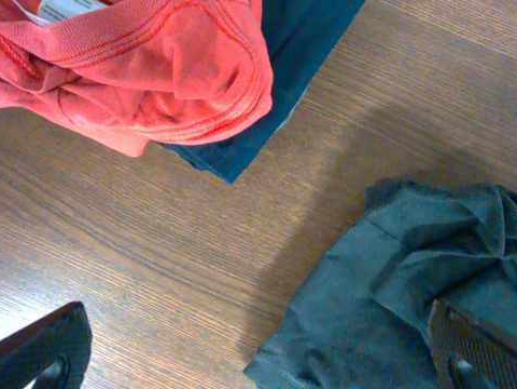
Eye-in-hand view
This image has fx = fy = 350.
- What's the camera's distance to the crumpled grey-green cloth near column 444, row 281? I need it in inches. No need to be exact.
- Approximately 10 in.
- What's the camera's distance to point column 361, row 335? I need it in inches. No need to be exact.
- Approximately 10 in.
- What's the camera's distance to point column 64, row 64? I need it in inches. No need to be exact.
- Approximately 7 in.
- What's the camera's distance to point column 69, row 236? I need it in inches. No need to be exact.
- Approximately 11 in.
